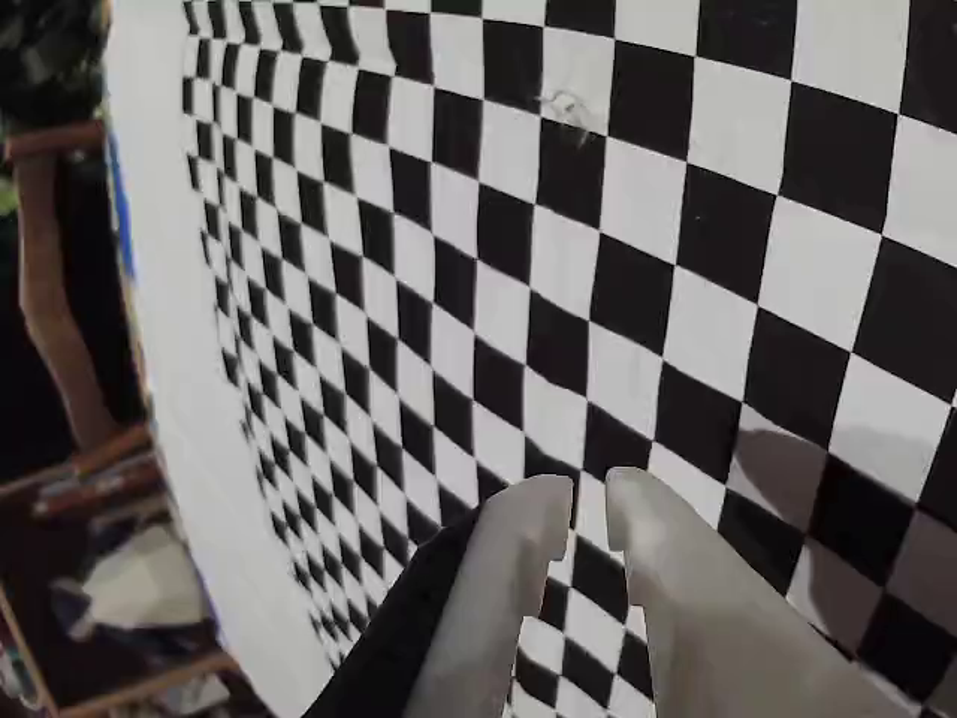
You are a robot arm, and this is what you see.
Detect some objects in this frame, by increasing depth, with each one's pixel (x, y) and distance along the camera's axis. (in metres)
- black and white checkered cloth: [458, 252], 0.209 m
- brown wooden chair: [50, 322], 0.738 m
- white cloth: [150, 581], 1.335 m

